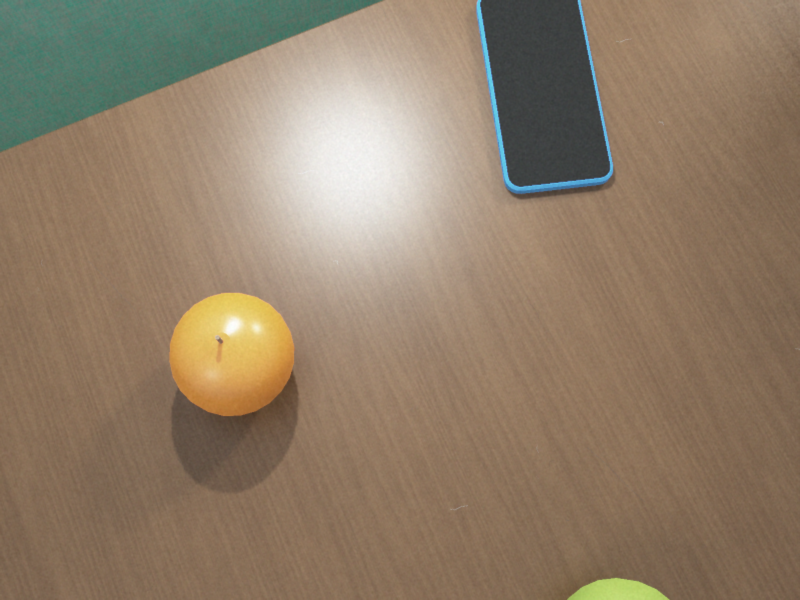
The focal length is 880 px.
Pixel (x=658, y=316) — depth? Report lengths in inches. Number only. 21
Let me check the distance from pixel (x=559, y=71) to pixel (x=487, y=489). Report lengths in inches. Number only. 11
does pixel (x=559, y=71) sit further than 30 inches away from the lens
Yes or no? No
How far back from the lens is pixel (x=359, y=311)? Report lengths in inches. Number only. 22
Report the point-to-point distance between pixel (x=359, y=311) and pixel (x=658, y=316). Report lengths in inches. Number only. 7
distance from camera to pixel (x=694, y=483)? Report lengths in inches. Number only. 20
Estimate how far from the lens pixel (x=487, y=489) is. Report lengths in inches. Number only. 20
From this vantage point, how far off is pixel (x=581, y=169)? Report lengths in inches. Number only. 22
